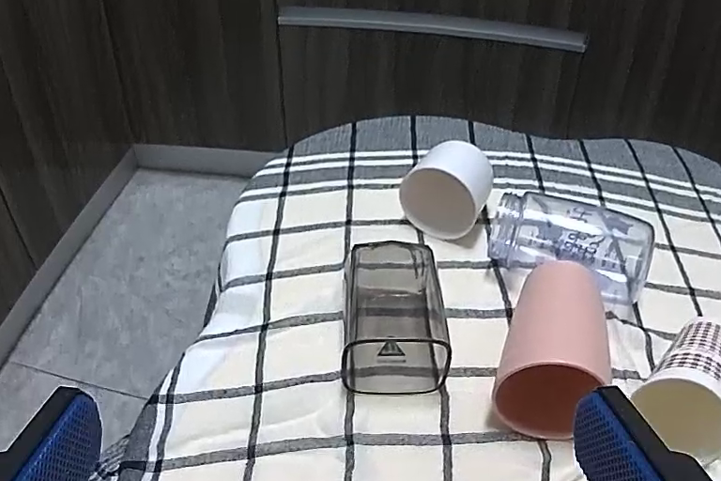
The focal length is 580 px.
Operator: If you set aside whichever of the pink cup at (555, 360) and the white cup at (445, 194) is farther from the camera, is the white cup at (445, 194) what remains?
Robot: No
Operator: Counting items across the picture from one side, which side, right or left, should you count from for the pink cup at (555, 360) to be counted before the white cup at (445, 194)?
Robot: Right
Operator: After turning the image a quarter turn counterclockwise, would the white cup at (445, 194) sit above or below the checkered paper cup at (684, 397)?
Robot: Below
Operator: Using a depth slice that isolates whichever of the white cup at (445, 194) and the pink cup at (555, 360) is nearer, would the slice exclude the pink cup at (555, 360)?
Robot: No
Operator: Suppose the robot is aiming for the checkered paper cup at (684, 397) but is positioned above the pink cup at (555, 360) by mistake. To fix this, should it move left or right?
Robot: Right
Operator: Which is safer from a crop that removes the top part of the photo, the white cup at (445, 194) or the pink cup at (555, 360)?
Robot: The pink cup
